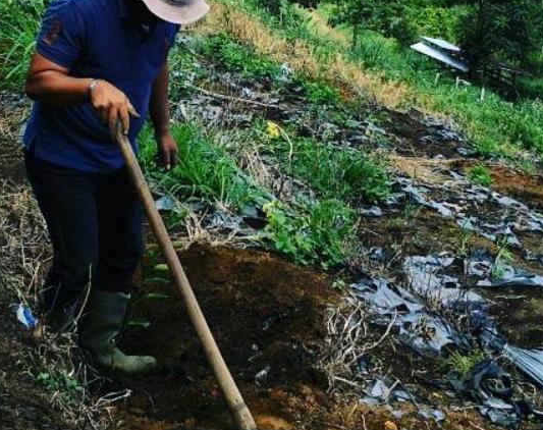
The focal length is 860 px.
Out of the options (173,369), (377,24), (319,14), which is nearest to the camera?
(173,369)

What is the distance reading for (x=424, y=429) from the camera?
3.19 m

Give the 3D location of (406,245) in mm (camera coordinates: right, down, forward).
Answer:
(831, 183, 5322)

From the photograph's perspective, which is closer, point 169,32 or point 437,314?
point 169,32

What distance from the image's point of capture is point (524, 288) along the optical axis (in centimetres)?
491

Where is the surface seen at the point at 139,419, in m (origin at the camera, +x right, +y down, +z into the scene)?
(-0.47, 0.72, 3.03)

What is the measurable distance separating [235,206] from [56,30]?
200 cm

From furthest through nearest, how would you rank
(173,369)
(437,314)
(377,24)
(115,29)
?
1. (377,24)
2. (437,314)
3. (173,369)
4. (115,29)

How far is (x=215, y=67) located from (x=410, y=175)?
2498 mm

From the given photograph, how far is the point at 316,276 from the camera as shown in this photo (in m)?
4.06

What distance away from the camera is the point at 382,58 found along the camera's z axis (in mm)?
17927

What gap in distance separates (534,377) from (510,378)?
0.14m

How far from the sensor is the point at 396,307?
411cm

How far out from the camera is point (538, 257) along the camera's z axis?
19.2 feet

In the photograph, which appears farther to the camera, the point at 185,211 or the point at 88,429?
the point at 185,211

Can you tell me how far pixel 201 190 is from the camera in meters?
4.52

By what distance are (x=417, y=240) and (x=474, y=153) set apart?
4098 mm

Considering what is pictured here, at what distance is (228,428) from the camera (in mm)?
2951

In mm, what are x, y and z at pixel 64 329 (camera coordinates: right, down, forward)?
(-753, 416, 3115)

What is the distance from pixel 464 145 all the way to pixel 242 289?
6.38 metres

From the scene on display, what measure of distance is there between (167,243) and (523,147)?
9579mm

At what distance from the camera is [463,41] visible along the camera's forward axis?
3067 cm

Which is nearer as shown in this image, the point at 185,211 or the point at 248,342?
the point at 248,342
